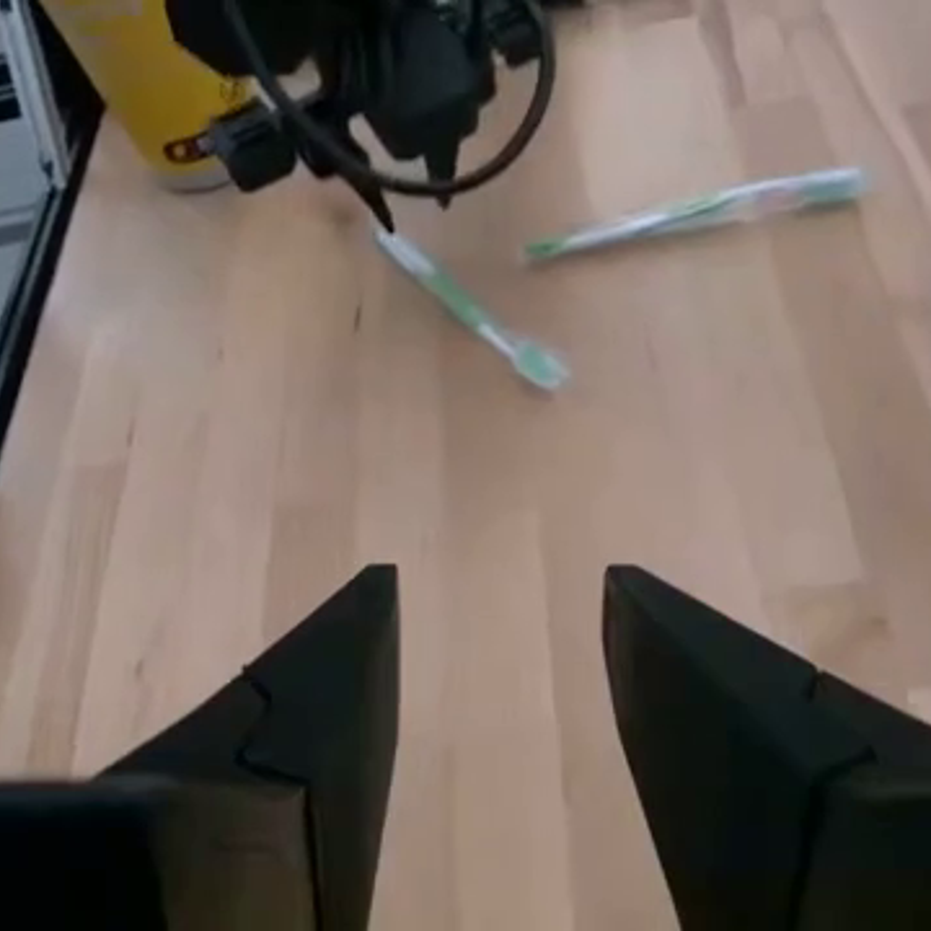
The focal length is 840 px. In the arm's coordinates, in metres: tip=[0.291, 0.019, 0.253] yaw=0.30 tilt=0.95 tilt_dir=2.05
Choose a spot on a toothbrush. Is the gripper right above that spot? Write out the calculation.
Toothbrush: pixel (536, 363)
Where the gripper would land: (620, 867)
Error right in the picture ≈ -0.016 m
Error up in the picture ≈ 0.245 m
Picture right, in the arm's axes = (cos(yaw), sin(yaw)) = (cos(0.30), sin(0.30)) = (0.955, 0.296)
Picture up, in the arm's axes = (-sin(yaw), cos(yaw)) = (-0.296, 0.955)
Move = error right × picture right + error up × picture up = -0.016 × (0.955, 0.296) + 0.245 × (-0.296, 0.955) = (-0.088, 0.229) m
New position = tip + move = (0.291, 0.019) + (-0.088, 0.229) = (0.203, 0.248) m
Length of the move = √((-0.088)² + 0.229²) = 0.245 m
Lined up (within 0.02 m)? 0.245 ≥ 0.02, so no
